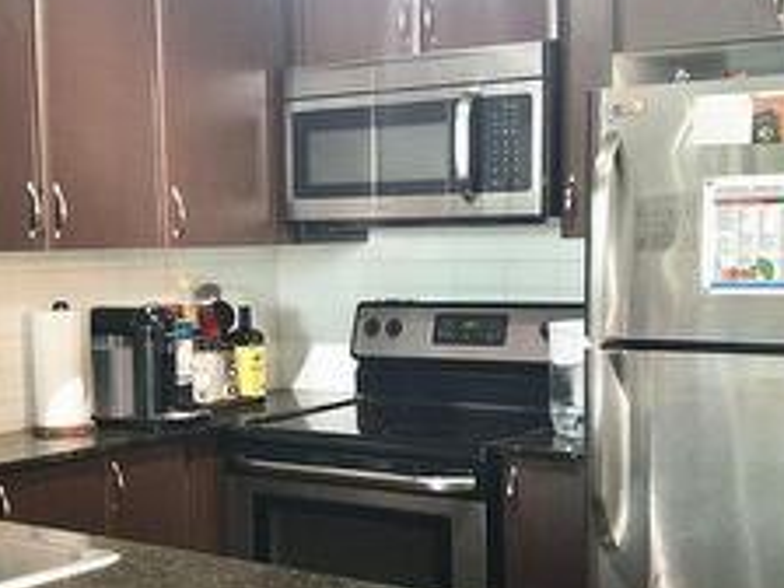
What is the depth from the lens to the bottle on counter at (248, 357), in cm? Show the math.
Edge pixels: (246, 304), (251, 400)
Actual size across the view ≈ 26.6 cm
Apparent size = √((251 − 246)² + (400 − 304)²) = 96 px
Focal length ≈ 1470 px
Distance from the camera = focal length × actual size / apparent size = 1470 × 26.6 / 96 = 407.3 cm
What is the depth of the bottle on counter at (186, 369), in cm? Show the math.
Edge pixels: (184, 316), (185, 410)
Actual size across the view ≈ 23.7 cm
Apparent size = √((185 − 184)² + (410 − 316)²) = 94 px
Distance from the camera = focal length × actual size / apparent size = 1470 × 23.7 / 94 = 370.6 cm
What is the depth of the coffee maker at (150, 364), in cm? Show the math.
Edge pixels: (144, 304), (144, 423)
Actual size across the view ≈ 29.7 cm
Apparent size = 423 − 304 = 119 px
Distance from the camera = focal length × actual size / apparent size = 1470 × 29.7 / 119 = 366.9 cm
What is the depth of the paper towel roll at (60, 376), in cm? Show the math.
Edge pixels: (55, 301), (62, 436)
Actual size across the view ≈ 33.1 cm
Apparent size = √((62 − 55)² + (436 − 301)²) = 135 px
Distance from the camera = focal length × actual size / apparent size = 1470 × 33.1 / 135 = 360.4 cm
